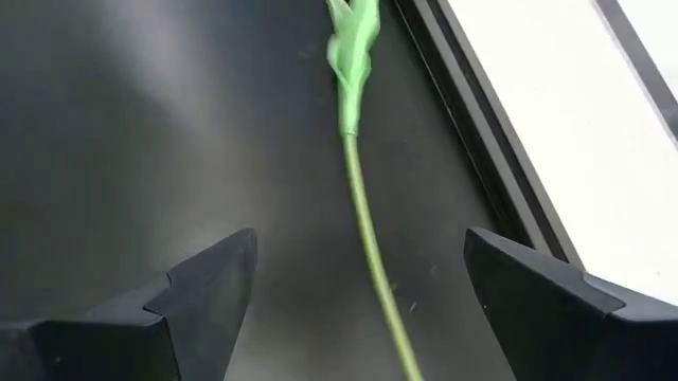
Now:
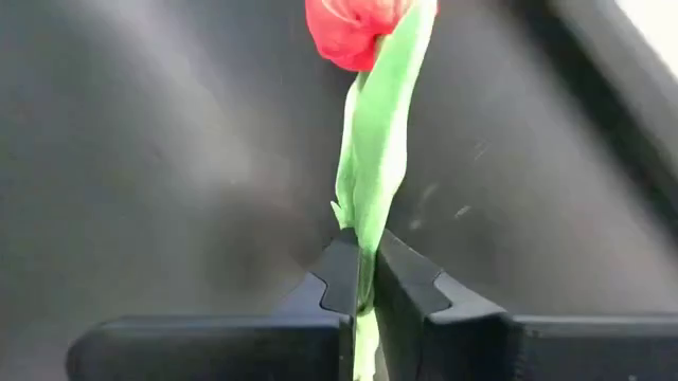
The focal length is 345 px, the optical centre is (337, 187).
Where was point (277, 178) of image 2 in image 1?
[287, 251]
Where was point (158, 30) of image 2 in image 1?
[231, 127]
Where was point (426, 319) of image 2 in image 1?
on the gripper
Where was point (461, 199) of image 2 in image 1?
[415, 298]
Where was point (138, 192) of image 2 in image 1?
[182, 236]
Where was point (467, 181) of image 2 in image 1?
[422, 285]
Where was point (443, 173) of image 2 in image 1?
[406, 275]
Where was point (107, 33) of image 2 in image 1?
[195, 120]
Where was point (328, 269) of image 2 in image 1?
on the gripper
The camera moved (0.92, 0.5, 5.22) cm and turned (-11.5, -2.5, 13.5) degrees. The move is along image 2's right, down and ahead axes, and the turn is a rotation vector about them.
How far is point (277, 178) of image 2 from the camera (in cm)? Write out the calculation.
In image 1: (287, 251)
Lens distortion: small
With the camera's turn undone = (287, 251) rotated by (11.5, 2.5, -13.5) degrees = (311, 189)
Shift in x = 311 - 277 = 34 px
Pixels from centre = 311 - 337 = -26 px
Depth = (focal length * move right - pixels from centre * move ahead) / shift = (345 * 0.92 - (-26) * 5.22) / 34 = (317.4 - (-135.72)) / 34 = 453.12 / 34 = 13.3 cm
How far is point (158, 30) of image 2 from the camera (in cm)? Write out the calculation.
In image 1: (231, 127)
Lens distortion: small
With the camera's turn undone = (231, 127) rotated by (11.5, 2.5, -13.5) degrees = (223, 80)
Shift in x = 223 - 158 = 65 px
Pixels from centre = 223 - 337 = -114 px
Depth = (focal length * move right - pixels from centre * move ahead) / shift = (345 * 0.92 - (-114) * 5.22) / 65 = (317.4 - (-595.08)) / 65 = 912.48 / 65 = 14.0 cm
